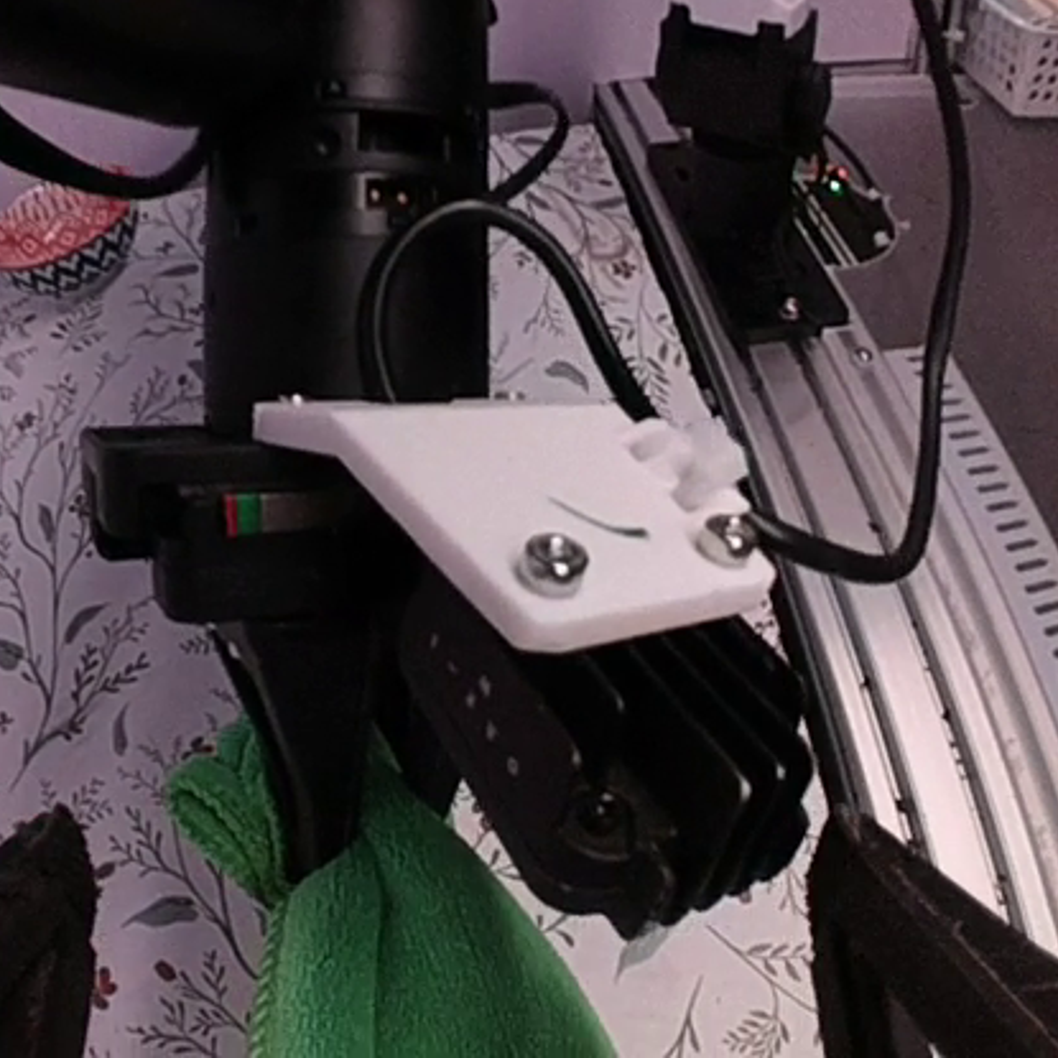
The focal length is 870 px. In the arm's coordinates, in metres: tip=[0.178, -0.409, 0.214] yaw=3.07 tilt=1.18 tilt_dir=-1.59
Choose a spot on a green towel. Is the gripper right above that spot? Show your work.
Green towel: pixel (401, 954)
Going straight down, the gripper lands at: (498, 948)
Offset right in the image ≈ -0.018 m
Offset up in the image ≈ -0.001 m
Image right, in the arm's axes = (cos(yaw), sin(yaw)) = (cos(3.07), sin(3.07)) = (-0.997, 0.072)
Image up, in the arm's axes = (-sin(yaw), cos(yaw)) = (-0.072, -0.997)
Move = offset right × image right + offset up × image up = -0.018 × (-0.997, 0.072) + (-0.001) × (-0.072, -0.997) = (0.018, 0.000) m
Target = tip + move = (0.178, -0.409) + (0.018, 0.000) = (0.196, -0.409) m
Length of the move = √(0.018² + 0.000²) = 0.018 m
Lined up (within 0.02 m)? 0.018 < 0.02, so yes
